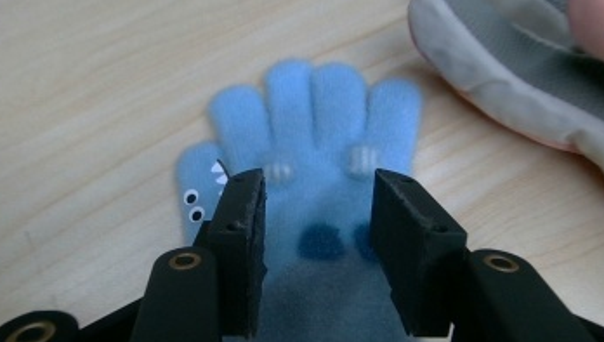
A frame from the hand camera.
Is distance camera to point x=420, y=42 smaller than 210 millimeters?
Yes
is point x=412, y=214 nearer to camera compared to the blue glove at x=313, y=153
Yes
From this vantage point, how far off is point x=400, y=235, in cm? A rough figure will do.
8 centimeters
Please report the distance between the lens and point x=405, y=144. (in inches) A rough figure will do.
5 inches
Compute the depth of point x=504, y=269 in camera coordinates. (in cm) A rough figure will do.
7 centimeters
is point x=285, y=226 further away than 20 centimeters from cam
No
